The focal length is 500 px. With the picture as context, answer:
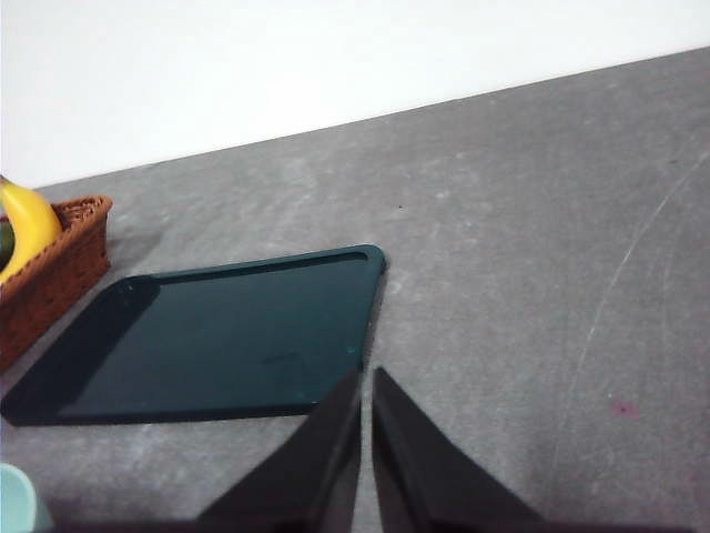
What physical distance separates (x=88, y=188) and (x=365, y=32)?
1.629ft

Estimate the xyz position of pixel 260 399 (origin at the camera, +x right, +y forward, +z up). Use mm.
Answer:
(-61, 296, -79)

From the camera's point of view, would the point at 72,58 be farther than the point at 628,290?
Yes

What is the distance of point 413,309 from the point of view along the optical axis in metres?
0.336

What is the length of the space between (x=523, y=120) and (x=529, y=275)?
0.950 ft

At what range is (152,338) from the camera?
0.383 meters

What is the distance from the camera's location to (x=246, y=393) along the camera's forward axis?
304 mm

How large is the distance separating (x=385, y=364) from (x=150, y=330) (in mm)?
204

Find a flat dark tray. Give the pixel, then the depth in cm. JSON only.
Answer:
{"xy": [223, 334], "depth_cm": 36.4}

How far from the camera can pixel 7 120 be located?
0.823 meters

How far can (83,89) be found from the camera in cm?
76.9

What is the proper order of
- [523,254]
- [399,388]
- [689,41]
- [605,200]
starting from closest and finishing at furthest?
[399,388] → [523,254] → [605,200] → [689,41]

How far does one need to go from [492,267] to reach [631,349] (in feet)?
0.363

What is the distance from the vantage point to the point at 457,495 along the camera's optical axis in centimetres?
7.1

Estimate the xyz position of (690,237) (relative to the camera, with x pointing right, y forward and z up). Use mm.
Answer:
(209, 322, 18)

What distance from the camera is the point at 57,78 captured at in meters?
0.766

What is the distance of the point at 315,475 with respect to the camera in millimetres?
76

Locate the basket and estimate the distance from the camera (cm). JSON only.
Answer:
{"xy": [50, 279], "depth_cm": 43.6}

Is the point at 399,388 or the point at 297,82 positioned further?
the point at 297,82
